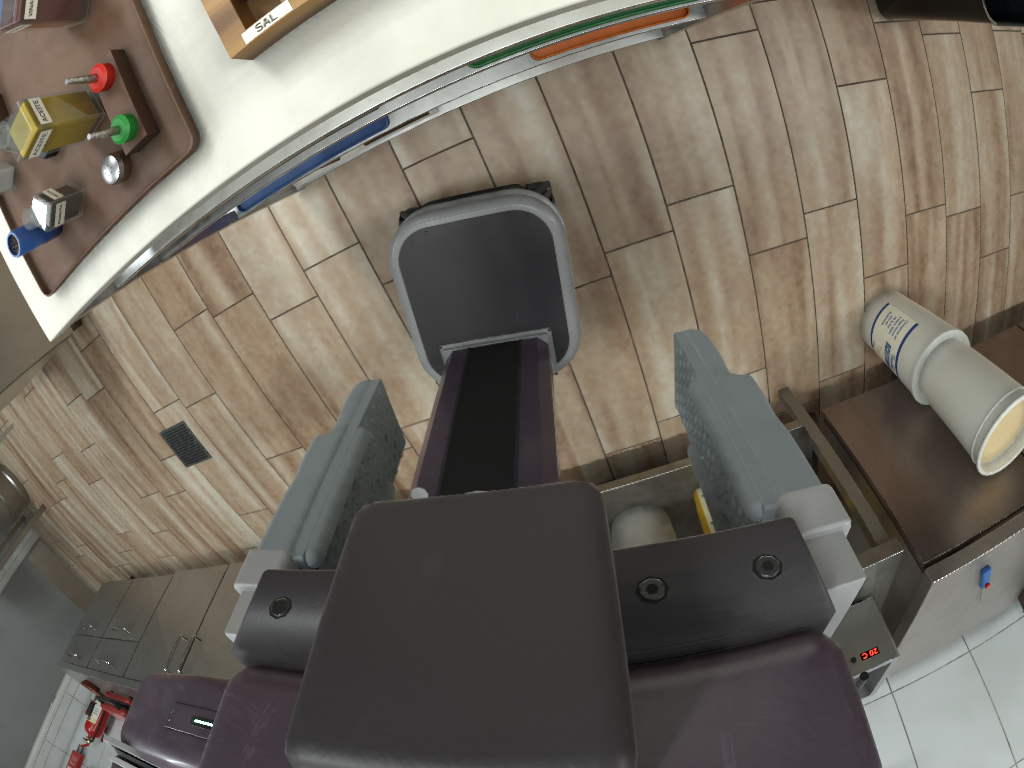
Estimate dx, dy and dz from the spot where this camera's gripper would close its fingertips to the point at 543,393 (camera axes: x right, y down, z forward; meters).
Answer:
(0.054, 0.016, 0.757)

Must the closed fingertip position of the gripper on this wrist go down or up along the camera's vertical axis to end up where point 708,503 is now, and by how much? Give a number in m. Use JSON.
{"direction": "down", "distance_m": 0.029}

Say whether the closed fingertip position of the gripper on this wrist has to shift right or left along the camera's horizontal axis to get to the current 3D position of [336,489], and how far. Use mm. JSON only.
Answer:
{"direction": "left", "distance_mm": 49}

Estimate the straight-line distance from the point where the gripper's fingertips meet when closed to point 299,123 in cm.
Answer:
31.7

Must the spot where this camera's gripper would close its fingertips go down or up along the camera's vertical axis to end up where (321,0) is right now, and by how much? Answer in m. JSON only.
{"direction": "up", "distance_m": 0.278}

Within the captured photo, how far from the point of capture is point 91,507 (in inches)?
80.11

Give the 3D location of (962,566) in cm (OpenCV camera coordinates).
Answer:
(104.1, 42.2, 71.6)

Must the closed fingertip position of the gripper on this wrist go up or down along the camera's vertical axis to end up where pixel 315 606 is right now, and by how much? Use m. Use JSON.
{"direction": "down", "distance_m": 0.035}

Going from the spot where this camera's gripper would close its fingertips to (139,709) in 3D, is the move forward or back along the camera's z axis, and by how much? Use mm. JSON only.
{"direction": "forward", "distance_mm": 75}

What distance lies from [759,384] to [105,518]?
11.057 ft

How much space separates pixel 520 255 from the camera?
40.17 inches

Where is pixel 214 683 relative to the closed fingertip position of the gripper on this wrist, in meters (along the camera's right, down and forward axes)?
(-0.206, 0.199, 0.080)

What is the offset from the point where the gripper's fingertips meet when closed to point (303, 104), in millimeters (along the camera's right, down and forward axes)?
(-170, -222, 154)

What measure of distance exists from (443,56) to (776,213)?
3.899 ft

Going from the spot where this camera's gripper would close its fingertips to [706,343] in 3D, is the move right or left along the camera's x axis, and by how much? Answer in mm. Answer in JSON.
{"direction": "right", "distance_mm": 51}

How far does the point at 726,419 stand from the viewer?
10.5 cm

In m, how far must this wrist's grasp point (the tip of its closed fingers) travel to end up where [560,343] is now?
0.985

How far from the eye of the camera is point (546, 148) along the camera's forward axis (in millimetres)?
1112

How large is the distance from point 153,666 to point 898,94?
3.431m

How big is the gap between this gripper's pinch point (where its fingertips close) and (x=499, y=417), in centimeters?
70.9
